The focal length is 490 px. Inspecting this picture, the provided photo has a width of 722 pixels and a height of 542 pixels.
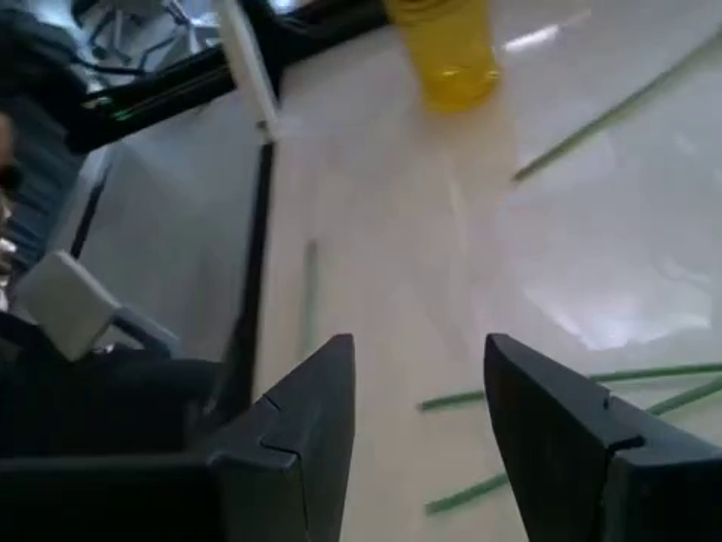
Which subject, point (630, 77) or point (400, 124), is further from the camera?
point (400, 124)

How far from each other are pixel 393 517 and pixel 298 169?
275 mm

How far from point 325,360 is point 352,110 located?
367mm

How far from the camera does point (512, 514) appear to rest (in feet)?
0.703

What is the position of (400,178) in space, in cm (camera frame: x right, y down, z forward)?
(2.9, -6.7, 35.4)

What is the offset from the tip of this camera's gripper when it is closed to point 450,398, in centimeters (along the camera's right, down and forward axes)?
(3.1, 4.8, 14.5)

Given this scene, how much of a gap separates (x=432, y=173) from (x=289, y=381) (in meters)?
0.285

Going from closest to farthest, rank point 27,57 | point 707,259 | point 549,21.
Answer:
point 707,259, point 549,21, point 27,57

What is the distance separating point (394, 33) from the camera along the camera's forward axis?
0.459 metres

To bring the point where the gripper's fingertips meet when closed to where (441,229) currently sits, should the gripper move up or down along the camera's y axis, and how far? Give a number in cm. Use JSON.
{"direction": "up", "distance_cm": 4.5}

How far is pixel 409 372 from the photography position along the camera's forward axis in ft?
0.888

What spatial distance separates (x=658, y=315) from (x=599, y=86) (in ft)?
0.571

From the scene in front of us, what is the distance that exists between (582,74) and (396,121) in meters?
0.140

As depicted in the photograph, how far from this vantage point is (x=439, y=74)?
1.149ft

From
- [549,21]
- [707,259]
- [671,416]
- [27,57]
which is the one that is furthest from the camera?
[27,57]

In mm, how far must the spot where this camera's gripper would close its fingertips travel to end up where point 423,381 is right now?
163

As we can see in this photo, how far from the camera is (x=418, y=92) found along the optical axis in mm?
398

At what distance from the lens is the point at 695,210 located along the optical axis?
0.253 m

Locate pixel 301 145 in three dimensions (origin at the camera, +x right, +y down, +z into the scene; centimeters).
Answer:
(-5.1, -10.8, 42.4)

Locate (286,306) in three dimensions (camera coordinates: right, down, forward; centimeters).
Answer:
(-5.0, 2.4, 33.3)

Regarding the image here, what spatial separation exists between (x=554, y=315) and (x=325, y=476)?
213 millimetres

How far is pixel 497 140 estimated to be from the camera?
336 millimetres

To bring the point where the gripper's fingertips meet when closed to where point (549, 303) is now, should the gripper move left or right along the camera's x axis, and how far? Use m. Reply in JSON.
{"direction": "right", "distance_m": 0.087}

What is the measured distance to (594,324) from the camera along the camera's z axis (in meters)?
0.243

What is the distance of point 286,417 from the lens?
6.7 centimetres

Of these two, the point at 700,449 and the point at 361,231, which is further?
the point at 361,231
